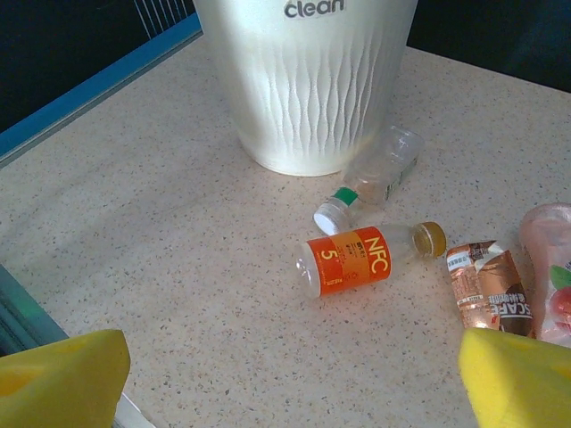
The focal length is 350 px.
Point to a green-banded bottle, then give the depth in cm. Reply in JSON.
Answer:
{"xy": [370, 178], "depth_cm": 40.1}

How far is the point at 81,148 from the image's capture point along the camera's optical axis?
0.549 m

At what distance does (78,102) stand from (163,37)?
9.54 inches

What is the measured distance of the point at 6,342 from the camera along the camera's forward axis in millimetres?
382

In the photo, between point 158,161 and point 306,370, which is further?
point 158,161

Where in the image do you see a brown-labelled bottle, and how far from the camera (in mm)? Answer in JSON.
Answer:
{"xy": [489, 290], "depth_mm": 315}

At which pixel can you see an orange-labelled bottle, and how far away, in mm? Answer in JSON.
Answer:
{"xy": [357, 259], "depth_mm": 340}

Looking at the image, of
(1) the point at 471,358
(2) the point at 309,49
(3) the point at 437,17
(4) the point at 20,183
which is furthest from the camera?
(3) the point at 437,17

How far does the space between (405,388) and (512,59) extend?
1.781 feet

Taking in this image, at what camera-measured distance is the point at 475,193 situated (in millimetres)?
445

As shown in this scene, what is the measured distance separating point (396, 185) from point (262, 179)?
0.177m

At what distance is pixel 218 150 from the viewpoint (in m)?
0.524

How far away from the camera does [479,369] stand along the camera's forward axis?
8.4 centimetres

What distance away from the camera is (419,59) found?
621 millimetres

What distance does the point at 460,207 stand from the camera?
0.435 metres

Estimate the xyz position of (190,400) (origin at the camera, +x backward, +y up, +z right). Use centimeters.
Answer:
(-33.1, -17.5, -9.2)

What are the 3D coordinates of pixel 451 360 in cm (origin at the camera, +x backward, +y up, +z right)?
(-33.5, -13.8, 15.9)

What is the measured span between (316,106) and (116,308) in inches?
12.43

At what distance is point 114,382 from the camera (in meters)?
0.087

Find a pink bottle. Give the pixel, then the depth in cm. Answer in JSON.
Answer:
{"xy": [553, 267], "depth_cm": 32.1}

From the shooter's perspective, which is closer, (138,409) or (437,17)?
(138,409)
